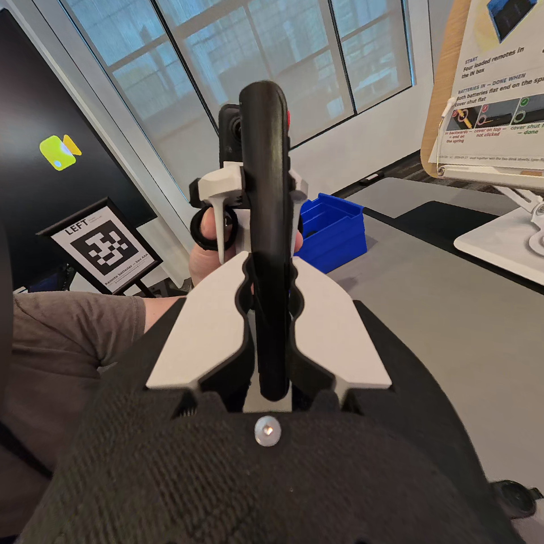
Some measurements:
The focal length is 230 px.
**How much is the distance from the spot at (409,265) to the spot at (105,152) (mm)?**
I get 1511 mm.

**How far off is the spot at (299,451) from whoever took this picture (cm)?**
Roughly 4.7 cm from the viewpoint.

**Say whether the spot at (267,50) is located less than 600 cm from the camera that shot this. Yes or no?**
Yes

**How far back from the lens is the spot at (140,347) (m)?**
Roughly 0.074 m from the viewpoint.

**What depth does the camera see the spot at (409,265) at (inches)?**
I'd say 16.1 in.

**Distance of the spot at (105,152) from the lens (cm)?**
Approximately 120.6 cm.

